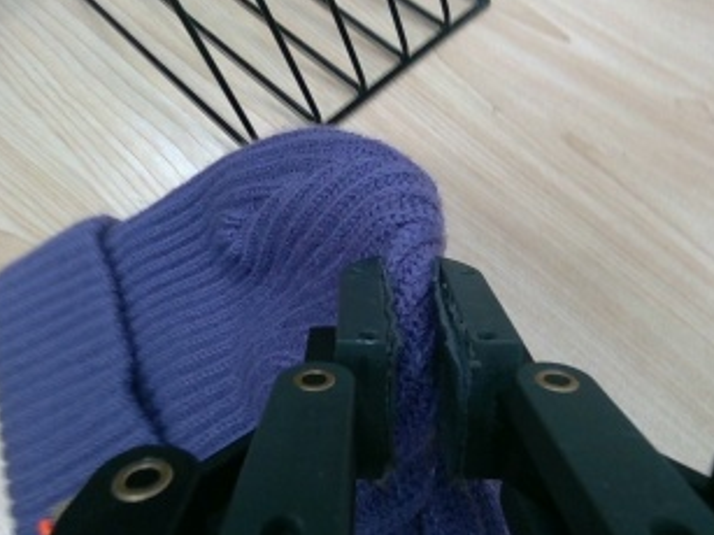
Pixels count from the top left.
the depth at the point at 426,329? 0.097 meters
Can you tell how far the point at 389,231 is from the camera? 0.115 meters
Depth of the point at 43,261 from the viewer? 0.212 meters
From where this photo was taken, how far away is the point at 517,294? 0.215 meters
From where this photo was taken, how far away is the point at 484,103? 0.255 meters
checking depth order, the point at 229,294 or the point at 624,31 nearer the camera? The point at 229,294
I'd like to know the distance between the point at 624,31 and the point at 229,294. 0.250 meters
